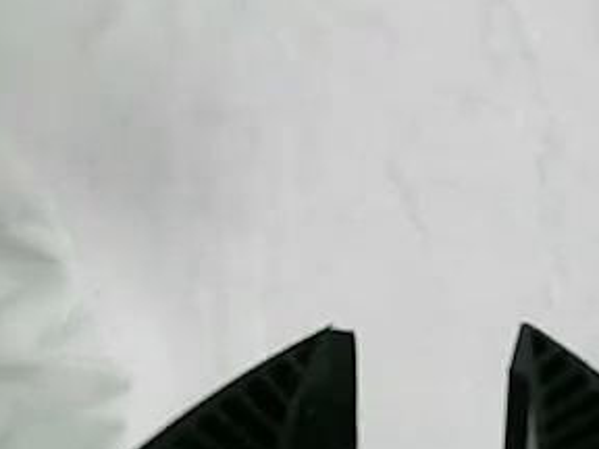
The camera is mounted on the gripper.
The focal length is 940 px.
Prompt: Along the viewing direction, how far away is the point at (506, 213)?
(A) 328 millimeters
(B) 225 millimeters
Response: (B) 225 millimeters

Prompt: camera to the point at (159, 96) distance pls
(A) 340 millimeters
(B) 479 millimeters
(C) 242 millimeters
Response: (C) 242 millimeters

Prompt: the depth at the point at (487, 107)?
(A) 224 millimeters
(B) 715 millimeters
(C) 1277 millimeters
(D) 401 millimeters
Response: (A) 224 millimeters

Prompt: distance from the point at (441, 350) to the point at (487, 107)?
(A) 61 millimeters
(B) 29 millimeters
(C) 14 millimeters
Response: (A) 61 millimeters

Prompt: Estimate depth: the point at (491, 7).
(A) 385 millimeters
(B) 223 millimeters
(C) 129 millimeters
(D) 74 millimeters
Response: (B) 223 millimeters

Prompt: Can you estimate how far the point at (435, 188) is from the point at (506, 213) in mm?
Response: 18 millimeters

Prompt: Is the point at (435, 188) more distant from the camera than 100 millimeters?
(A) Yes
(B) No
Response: (A) Yes

